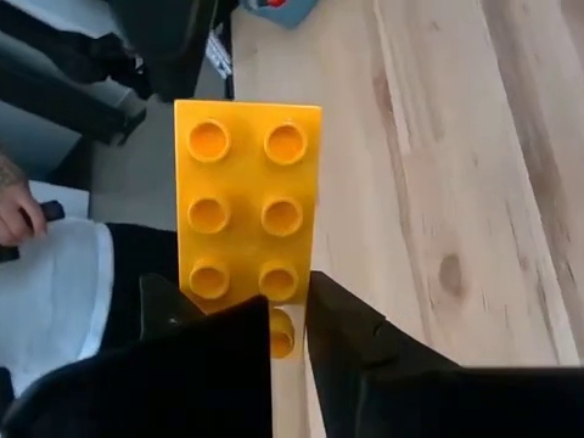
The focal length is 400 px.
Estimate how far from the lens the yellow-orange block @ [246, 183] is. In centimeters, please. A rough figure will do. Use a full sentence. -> The range from the camera to the yellow-orange block @ [246, 183] is 9 cm.
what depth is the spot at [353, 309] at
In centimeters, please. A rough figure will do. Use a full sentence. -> The spot at [353, 309] sits 8 cm from the camera.
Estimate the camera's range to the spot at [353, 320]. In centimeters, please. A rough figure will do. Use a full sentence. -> The spot at [353, 320] appears at a camera distance of 8 cm.
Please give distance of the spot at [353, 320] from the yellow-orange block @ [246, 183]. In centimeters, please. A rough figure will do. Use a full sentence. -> The distance from the spot at [353, 320] to the yellow-orange block @ [246, 183] is 4 cm.
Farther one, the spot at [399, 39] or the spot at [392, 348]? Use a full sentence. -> Comparing the spot at [392, 348] and the spot at [399, 39], the more distant object is the spot at [399, 39].
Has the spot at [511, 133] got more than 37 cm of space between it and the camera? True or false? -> False.
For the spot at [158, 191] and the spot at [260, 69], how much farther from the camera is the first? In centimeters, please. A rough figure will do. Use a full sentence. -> Compared with the spot at [260, 69], the spot at [158, 191] is farther from the lens by 207 cm.
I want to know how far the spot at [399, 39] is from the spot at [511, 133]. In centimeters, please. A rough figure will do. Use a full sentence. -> The straight-line distance between the spot at [399, 39] and the spot at [511, 133] is 14 cm.
